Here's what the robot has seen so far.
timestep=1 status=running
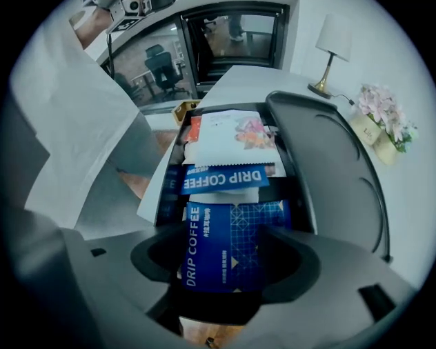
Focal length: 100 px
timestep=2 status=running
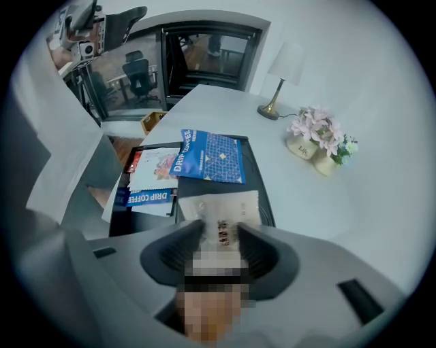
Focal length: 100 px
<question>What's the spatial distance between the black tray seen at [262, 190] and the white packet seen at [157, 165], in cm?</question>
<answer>approx. 19.0 centimeters</answer>
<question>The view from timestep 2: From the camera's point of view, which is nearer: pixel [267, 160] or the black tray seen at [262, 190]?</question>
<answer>the black tray seen at [262, 190]</answer>
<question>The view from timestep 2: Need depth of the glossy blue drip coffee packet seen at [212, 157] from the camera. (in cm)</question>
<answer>approx. 17.1 centimeters</answer>
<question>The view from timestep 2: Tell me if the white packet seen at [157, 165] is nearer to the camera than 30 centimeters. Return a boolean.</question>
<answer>true</answer>
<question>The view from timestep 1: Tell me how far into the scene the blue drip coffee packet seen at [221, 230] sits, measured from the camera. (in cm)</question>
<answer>approx. 9.8 centimeters</answer>
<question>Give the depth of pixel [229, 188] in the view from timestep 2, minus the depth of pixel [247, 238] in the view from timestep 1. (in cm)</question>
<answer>6.3 centimeters</answer>
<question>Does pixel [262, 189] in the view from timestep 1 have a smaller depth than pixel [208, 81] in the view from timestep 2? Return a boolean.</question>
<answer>true</answer>
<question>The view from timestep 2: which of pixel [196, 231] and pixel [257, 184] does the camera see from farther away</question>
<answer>pixel [257, 184]</answer>
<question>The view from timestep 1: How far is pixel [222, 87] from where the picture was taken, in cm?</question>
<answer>approx. 31.0 centimeters</answer>
